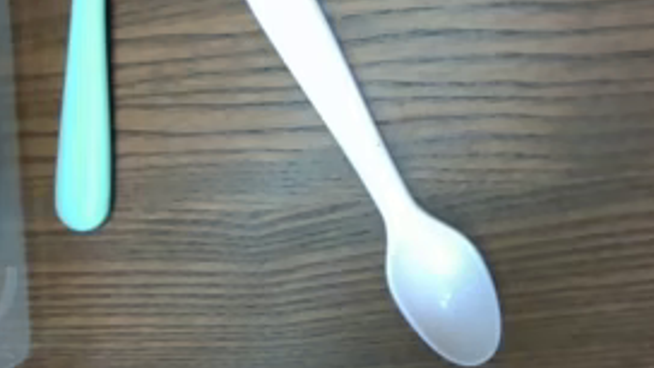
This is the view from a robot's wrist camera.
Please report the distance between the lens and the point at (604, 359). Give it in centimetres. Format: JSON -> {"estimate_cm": 27.5}
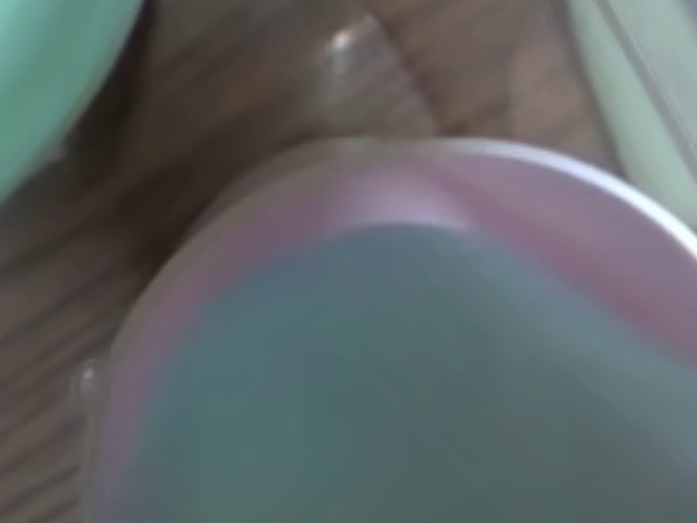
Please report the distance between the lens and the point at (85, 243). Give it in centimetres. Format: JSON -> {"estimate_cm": 19.9}
